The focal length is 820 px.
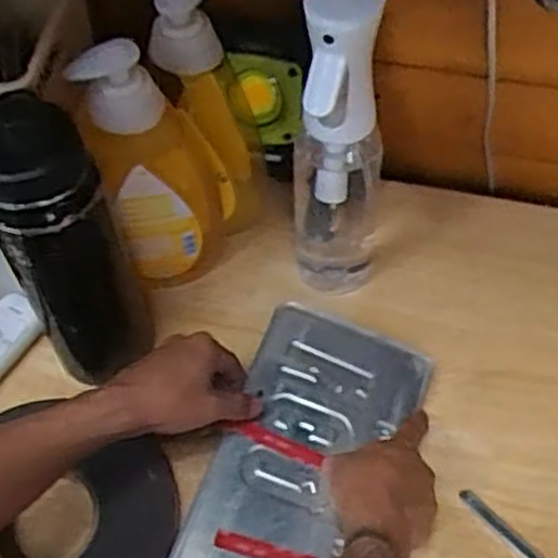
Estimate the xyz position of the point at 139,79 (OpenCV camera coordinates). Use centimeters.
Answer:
(-9.1, -12.9, 54.8)

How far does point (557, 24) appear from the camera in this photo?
676 mm

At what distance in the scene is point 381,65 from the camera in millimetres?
739

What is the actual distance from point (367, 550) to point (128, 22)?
394 millimetres

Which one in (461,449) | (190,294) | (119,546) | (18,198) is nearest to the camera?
(18,198)

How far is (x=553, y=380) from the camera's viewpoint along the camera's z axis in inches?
26.25

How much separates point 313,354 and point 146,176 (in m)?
0.19

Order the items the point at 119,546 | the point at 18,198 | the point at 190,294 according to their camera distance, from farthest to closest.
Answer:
the point at 190,294 > the point at 119,546 > the point at 18,198

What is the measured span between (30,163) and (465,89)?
419 millimetres

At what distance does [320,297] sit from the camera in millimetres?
723

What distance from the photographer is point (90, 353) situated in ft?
2.07

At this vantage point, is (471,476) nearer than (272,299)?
Yes

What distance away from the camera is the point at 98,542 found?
1.879 ft

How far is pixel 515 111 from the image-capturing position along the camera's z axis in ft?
2.46

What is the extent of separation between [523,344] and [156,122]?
1.157ft

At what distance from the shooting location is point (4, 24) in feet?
2.04

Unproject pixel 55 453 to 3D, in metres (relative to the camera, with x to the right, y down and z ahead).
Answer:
(-0.137, 0.107, 0.499)

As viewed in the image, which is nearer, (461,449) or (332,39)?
(332,39)

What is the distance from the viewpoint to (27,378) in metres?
0.68

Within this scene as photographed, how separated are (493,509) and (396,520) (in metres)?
0.16

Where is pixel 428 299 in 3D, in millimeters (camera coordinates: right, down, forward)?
(131, 19, 714)

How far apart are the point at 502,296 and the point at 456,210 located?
102 millimetres

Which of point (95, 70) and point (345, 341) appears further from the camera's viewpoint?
point (345, 341)
